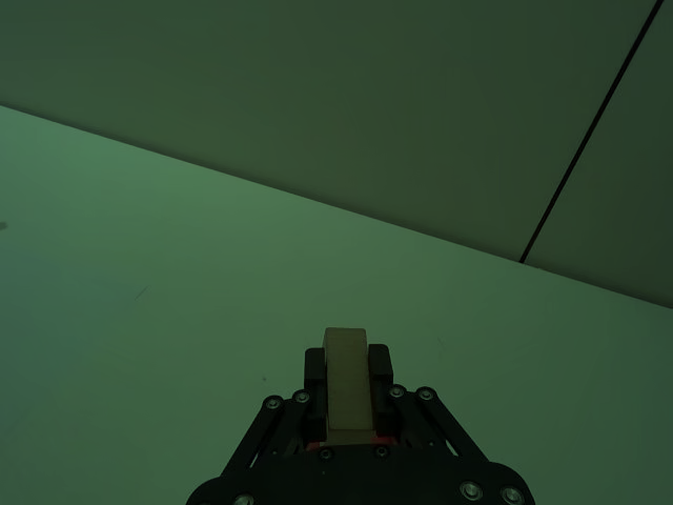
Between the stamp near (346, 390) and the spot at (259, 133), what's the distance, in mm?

341 mm

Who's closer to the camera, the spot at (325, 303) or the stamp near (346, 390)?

The stamp near (346, 390)

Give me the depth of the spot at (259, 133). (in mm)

434 mm

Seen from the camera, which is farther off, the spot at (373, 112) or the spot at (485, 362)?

The spot at (373, 112)

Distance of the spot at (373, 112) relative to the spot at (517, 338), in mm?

236 mm

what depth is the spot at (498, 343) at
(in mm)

338 mm

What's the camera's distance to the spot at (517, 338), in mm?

344 mm

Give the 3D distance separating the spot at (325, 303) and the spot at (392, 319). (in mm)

57 mm

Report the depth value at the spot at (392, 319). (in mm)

342 mm

